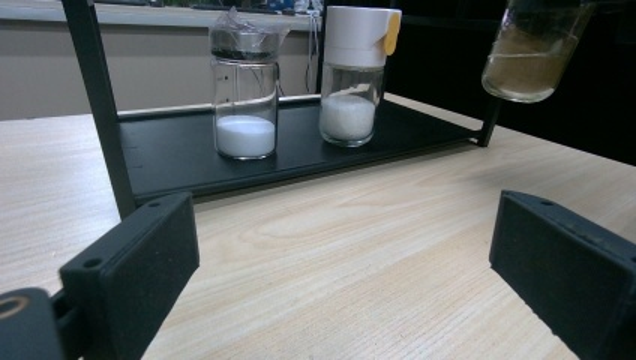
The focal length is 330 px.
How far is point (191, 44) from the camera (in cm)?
146.4
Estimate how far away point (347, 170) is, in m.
0.31
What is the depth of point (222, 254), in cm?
19.5
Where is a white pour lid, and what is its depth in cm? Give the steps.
Pixel: (360, 27)
Edges: (326, 34), (395, 39)
Span in the image = √((395 − 326)² + (39 − 34)²) = 69 px
True span ≈ 6.1 cm
Distance from the camera = focal length × true span / span in the image = 330 × 6.1 / 69 = 29.2 cm
